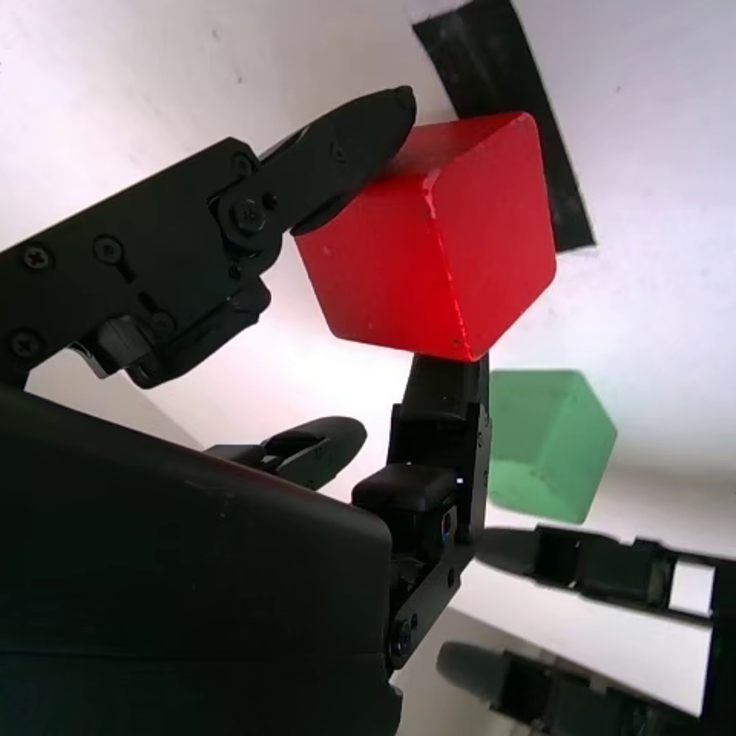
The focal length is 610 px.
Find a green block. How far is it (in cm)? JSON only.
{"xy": [540, 446], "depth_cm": 24.3}
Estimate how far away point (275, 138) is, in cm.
23.3
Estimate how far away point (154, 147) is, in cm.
28.3
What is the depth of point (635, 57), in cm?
14.3
